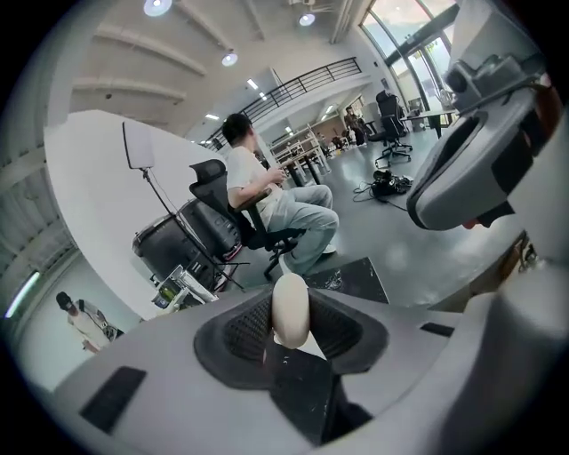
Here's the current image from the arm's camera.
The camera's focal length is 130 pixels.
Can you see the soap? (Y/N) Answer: Y
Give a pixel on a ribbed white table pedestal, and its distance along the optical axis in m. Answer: I don't see any ribbed white table pedestal in this image.
